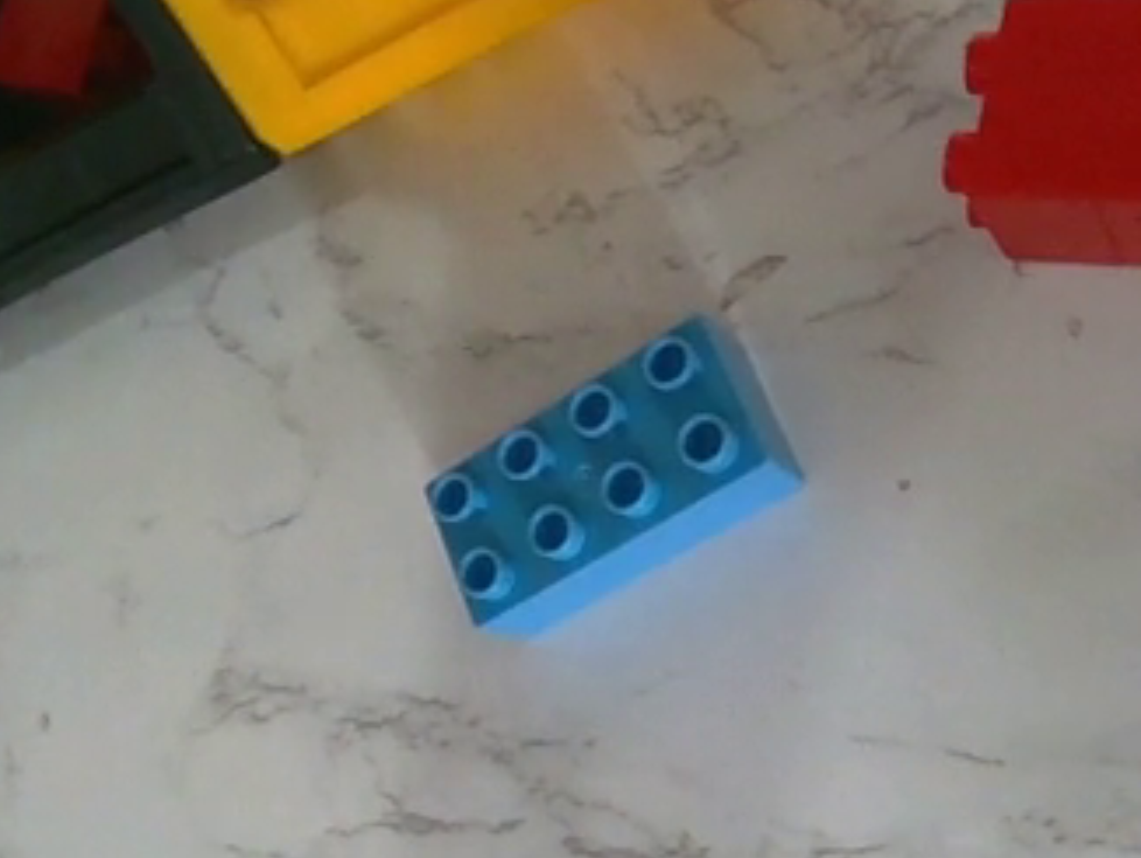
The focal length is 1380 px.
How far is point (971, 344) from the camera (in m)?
0.23
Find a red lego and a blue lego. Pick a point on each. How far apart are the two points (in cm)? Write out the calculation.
Red lego: at (1125, 145), depth ≈ 19.6 cm
Blue lego: at (663, 450), depth ≈ 24.0 cm
Gap across the image ≈ 7.3 cm
Depth gap = 24.0 - 19.6 = 4.4 cm
Total distance = sqrt(gap across the image^2 + depth gap^2) = sqrt(7.3^2 + 4.4^2) = 8.5 cm
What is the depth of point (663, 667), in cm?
25.7
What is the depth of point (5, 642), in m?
0.35
